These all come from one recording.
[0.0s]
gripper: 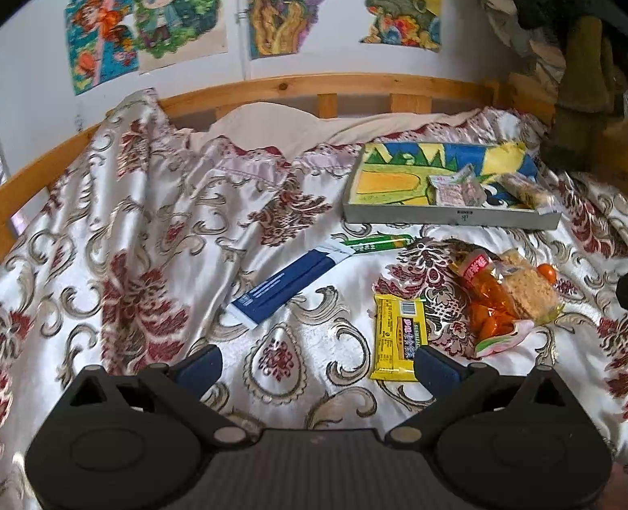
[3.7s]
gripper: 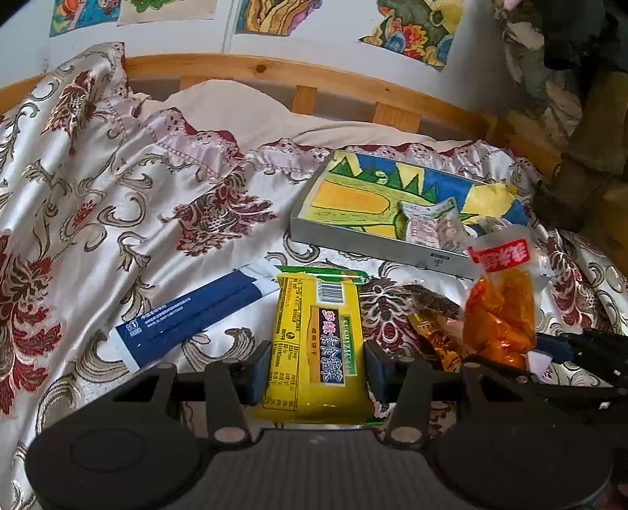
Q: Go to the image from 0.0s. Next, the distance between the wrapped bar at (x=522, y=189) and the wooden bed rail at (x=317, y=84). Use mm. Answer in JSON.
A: {"result_mm": 526}
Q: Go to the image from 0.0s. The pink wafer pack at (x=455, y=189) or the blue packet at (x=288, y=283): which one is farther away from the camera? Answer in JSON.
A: {"result": "pink wafer pack"}
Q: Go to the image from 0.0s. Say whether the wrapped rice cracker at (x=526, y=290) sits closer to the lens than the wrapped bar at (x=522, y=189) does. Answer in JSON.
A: {"result": true}
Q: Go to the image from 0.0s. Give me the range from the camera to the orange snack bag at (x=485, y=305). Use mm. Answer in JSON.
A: {"result_mm": 277}
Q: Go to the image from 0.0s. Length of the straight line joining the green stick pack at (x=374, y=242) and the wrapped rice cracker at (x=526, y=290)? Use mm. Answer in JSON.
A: {"result_mm": 205}
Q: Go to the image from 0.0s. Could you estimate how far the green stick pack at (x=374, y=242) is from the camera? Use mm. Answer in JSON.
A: {"result_mm": 393}
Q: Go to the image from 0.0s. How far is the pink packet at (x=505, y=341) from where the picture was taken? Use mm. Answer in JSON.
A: {"result_mm": 233}
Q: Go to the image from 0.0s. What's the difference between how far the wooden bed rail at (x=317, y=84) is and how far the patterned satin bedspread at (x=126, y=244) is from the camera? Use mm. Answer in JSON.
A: {"result_mm": 359}
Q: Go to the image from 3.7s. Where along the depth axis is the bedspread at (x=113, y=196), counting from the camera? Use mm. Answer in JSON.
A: {"result_mm": 285}
